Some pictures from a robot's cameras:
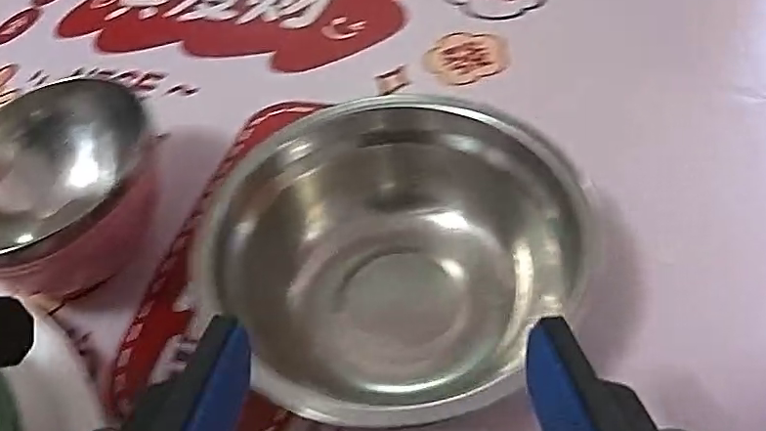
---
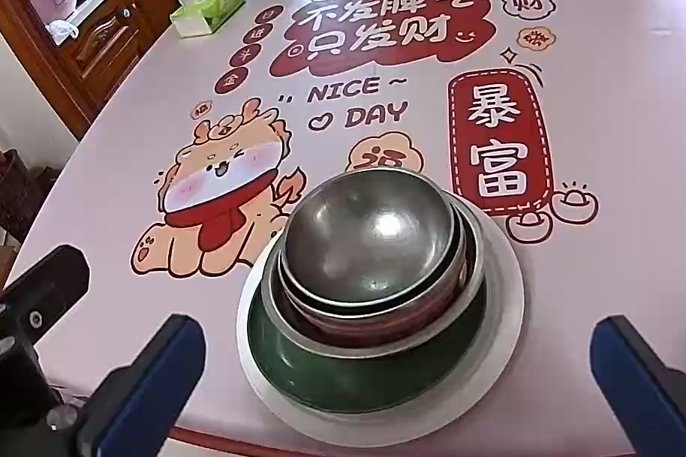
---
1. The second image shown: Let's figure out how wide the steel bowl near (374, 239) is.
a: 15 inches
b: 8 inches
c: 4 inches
c
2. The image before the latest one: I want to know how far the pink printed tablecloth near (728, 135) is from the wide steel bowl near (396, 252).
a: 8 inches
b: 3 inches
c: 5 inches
a
